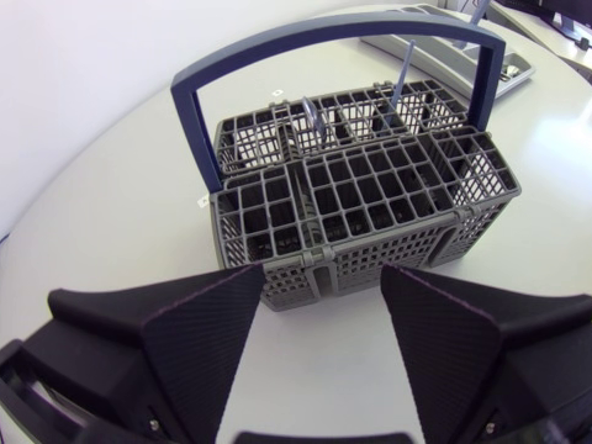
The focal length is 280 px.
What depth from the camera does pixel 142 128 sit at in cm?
46.4

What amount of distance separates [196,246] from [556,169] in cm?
52.4

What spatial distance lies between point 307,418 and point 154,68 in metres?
0.674

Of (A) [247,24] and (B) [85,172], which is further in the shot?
(A) [247,24]

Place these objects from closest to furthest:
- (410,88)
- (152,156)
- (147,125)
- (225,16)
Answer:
1. (410,88)
2. (152,156)
3. (147,125)
4. (225,16)

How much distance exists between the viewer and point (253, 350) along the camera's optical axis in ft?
0.809

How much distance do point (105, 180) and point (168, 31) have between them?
344mm

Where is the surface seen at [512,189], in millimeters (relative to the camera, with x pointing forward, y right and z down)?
(159, 158, -21)

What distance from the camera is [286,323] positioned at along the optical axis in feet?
0.841

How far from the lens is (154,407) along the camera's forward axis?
4.2cm

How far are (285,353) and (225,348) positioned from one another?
0.185 metres

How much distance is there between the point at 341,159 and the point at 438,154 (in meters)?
0.077

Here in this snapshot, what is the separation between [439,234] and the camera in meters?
0.183

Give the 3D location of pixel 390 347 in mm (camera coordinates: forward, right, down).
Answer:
(228, 84, 117)

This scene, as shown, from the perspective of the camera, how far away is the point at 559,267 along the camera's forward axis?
0.219 metres

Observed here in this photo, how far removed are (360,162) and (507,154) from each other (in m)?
0.286

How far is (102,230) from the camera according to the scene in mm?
353

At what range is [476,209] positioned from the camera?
6.36 inches

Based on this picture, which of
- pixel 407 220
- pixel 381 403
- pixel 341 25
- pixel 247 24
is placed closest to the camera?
pixel 341 25

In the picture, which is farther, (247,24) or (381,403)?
(247,24)

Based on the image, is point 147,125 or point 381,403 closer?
point 381,403

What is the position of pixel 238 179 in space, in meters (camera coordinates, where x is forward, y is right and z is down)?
(0.199, -0.042, -0.030)

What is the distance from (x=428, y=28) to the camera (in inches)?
4.43
